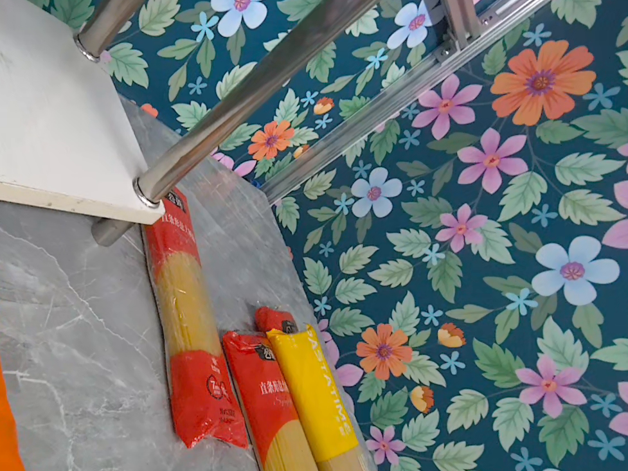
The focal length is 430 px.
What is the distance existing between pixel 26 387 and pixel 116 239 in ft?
0.561

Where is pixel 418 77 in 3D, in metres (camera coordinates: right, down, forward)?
(0.160, -0.248, 0.871)

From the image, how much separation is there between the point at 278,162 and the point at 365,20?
0.875 ft

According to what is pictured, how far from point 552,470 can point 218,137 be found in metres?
0.628

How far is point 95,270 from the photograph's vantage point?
0.346 meters

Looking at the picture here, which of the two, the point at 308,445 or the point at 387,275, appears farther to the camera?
the point at 387,275

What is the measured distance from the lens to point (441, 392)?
74.5 cm

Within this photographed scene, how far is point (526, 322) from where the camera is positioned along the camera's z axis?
2.393 ft

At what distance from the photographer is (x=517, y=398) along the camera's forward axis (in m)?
0.707

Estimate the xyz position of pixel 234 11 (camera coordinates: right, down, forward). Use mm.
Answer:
(-114, -280, 615)

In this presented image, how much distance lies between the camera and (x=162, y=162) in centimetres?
34.7

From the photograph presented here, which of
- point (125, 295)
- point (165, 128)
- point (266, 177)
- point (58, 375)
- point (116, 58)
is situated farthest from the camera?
point (266, 177)

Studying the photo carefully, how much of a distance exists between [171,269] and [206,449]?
0.532 feet

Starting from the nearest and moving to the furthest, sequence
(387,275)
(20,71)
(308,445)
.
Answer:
(20,71)
(308,445)
(387,275)

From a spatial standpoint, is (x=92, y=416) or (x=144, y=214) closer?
(x=92, y=416)

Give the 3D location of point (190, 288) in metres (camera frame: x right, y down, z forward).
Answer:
(-0.123, 0.049, 0.414)

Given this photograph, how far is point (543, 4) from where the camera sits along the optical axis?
2.752ft

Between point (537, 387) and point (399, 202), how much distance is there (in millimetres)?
336

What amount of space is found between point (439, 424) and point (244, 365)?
41.0 centimetres

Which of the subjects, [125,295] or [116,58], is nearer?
[125,295]

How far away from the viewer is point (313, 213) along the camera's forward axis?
91.7 centimetres

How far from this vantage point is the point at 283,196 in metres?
0.945

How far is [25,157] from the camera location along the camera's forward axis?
0.250 meters
